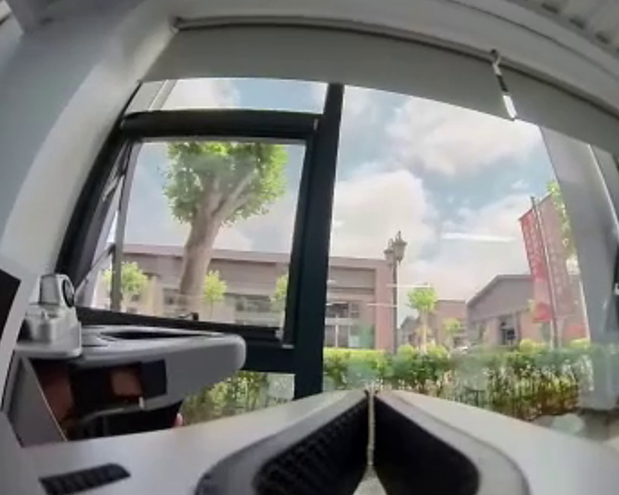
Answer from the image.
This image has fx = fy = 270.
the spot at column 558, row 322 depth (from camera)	82.9 centimeters
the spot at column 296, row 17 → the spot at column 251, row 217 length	106.5 centimeters
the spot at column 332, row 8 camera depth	111.5 centimeters
